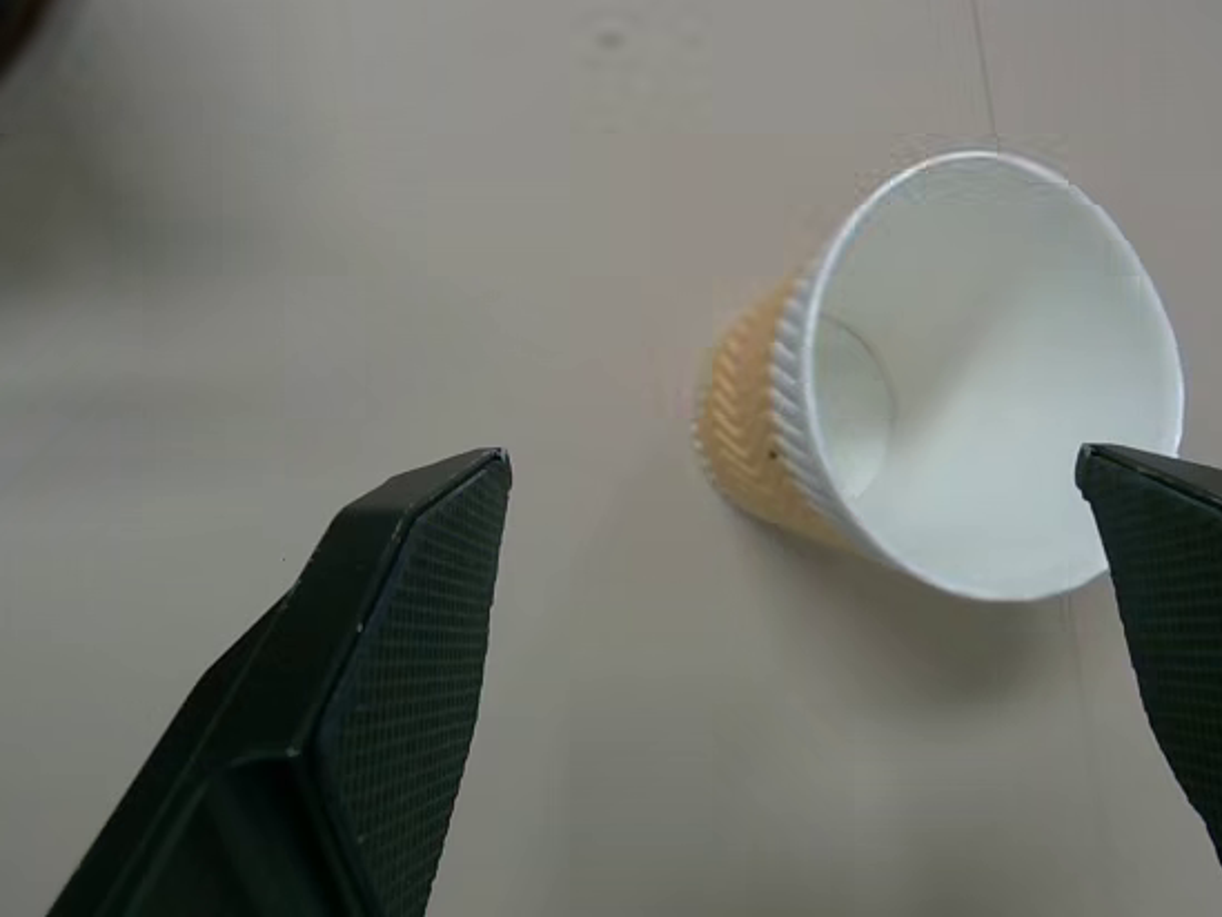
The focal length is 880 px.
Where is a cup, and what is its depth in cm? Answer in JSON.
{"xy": [960, 383], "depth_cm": 20.8}
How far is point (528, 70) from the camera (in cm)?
21.9
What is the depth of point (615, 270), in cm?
22.2
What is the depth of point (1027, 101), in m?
0.272
